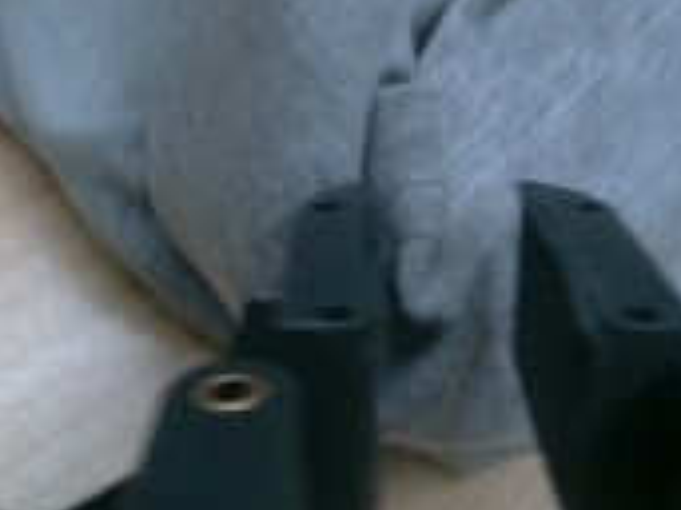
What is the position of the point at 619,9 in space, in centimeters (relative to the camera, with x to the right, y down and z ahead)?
(5.0, -4.4, 15.1)

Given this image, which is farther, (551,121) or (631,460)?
(551,121)

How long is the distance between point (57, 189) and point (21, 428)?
42 millimetres

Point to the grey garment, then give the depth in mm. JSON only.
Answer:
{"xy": [396, 29], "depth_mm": 127}

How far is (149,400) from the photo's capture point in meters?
0.135

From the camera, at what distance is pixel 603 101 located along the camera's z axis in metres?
0.139

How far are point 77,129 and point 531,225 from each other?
3.01 inches

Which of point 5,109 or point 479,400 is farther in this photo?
point 5,109

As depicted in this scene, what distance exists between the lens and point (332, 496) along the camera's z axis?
0.258 feet

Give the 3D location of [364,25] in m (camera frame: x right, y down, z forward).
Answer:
(0.003, -0.033, 0.122)

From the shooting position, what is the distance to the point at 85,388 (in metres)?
0.134

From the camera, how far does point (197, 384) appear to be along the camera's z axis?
0.072 m

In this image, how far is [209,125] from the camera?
0.392 ft

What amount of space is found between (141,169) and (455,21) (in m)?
0.059

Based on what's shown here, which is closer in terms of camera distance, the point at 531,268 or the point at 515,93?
the point at 531,268

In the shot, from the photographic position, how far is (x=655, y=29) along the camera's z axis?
0.152 m

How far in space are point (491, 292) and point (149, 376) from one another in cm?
5.8

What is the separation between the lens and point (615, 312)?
7.6cm
